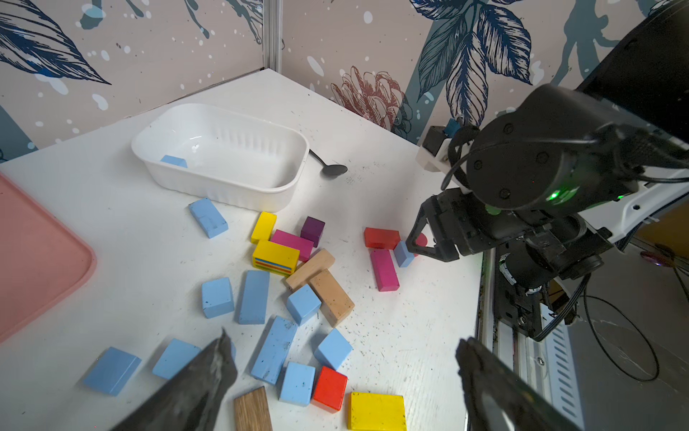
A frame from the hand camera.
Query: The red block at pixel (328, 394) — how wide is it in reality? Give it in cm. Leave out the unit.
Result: 3
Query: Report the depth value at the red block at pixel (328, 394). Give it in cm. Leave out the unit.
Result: 24
